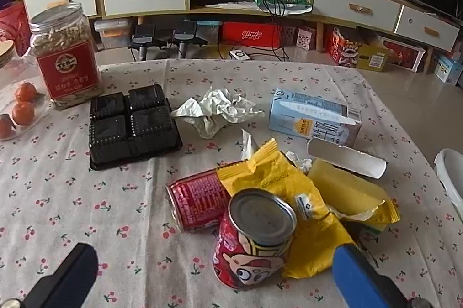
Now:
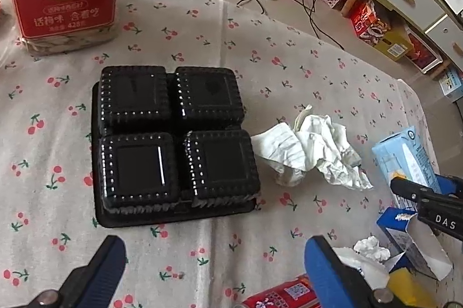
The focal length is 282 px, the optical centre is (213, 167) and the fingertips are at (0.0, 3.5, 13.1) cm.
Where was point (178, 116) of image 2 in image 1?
[127, 109]
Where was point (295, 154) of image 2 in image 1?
[195, 108]
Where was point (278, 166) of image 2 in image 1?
[190, 120]
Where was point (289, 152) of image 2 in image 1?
[191, 108]
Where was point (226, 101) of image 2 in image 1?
[153, 96]
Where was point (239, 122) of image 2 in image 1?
[161, 104]
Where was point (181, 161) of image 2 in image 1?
[128, 124]
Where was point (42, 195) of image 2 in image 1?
[63, 163]
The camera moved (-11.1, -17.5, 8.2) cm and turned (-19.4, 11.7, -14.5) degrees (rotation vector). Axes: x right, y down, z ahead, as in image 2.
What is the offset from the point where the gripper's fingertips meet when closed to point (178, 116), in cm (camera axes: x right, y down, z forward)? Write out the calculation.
Match in image 1: (127, 109)
Lens distortion: small
Without the rotation = (127, 109) rotated by (19.4, -11.7, 14.5) degrees = (75, -49)
Parallax in y = -49 - 116 = -165 px
Pixels from centre = -49 - 167 = -216 px
Depth = (focal length × move down - pixels from centre × move ahead) / parallax = (282 × (-17.5) - (-216) × 8.2) / (-165) = (-4935 - (-1771.2)) / (-165) = -3163.8 / (-165) = 19.2 cm
Right of the camera = (x - centre x) × depth / focal length = (178 - 213) × 19.2 / 282 = -2.4 cm
Down from the camera = (y - centre y) × depth / focal length = (116 - 167) × 19.2 / 282 = -3.5 cm
Offset = (right, down, depth) - fingertips = (-2.4, -3.5, 19.2) - (0.0, 3.5, 13.1) = (-2.4, -7.0, 6.1) cm
If I closed now, would that point be between the fingertips? no
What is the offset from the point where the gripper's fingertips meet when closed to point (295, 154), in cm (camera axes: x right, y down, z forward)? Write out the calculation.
Match in image 1: (195, 108)
Lens distortion: small
Without the rotation = (195, 108) rotated by (19.4, -11.7, 14.5) degrees = (161, -19)
Parallax in y = -19 - 154 = -173 px
Pixels from centre = -19 - 167 = -186 px
Depth = (focal length × move down - pixels from centre × move ahead) / parallax = (282 × (-17.5) - (-186) × 8.2) / (-173) = (-4935 - (-1525.2)) / (-173) = -3409.8 / (-173) = 19.7 cm
Right of the camera = (x - centre x) × depth / focal length = (295 - 213) × 19.7 / 282 = 5.7 cm
Down from the camera = (y - centre y) × depth / focal length = (154 - 167) × 19.7 / 282 = -0.9 cm
Offset = (right, down, depth) - fingertips = (5.7, -0.9, 19.7) - (0.0, 3.5, 13.1) = (5.7, -4.4, 6.6) cm
If I closed now, would that point be between the fingertips? no
